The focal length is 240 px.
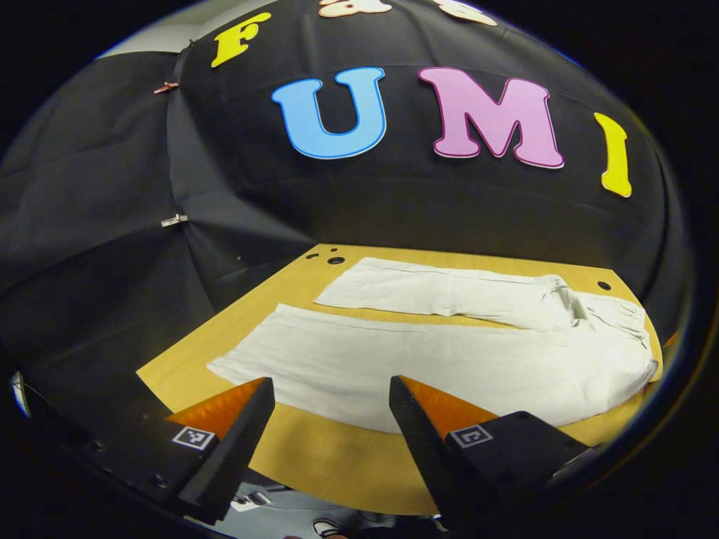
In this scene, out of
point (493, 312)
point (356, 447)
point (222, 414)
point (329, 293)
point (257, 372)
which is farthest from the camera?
point (329, 293)

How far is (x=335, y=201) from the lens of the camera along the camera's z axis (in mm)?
695

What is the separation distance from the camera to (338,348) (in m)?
0.380

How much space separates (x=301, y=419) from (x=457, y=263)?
571 millimetres

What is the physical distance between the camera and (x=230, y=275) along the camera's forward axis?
832mm

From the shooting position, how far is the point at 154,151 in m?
0.522

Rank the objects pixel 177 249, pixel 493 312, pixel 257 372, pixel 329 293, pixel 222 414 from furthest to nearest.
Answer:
pixel 177 249, pixel 329 293, pixel 493 312, pixel 257 372, pixel 222 414

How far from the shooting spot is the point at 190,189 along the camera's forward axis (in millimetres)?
671

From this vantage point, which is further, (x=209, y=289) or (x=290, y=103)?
(x=209, y=289)

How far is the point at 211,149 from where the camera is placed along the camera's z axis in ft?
2.130

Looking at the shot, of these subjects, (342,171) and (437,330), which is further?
(342,171)

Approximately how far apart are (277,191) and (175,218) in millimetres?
405

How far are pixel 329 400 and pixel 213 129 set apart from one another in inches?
37.95

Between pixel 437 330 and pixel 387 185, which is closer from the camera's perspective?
pixel 437 330

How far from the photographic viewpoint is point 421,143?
0.505 meters

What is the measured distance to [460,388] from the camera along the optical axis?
27.2 cm

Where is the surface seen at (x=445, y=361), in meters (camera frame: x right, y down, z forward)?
(0.135, 0.156, 0.326)

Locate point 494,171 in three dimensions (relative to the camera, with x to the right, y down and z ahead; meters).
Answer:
(0.346, -0.277, 0.485)

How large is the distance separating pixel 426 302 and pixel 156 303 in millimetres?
887

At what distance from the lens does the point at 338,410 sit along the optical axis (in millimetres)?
259

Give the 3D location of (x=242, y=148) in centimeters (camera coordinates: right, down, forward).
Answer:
(-37.3, -46.4, 63.2)

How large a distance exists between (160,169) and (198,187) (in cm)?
18.7

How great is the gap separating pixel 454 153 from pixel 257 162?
59.0cm
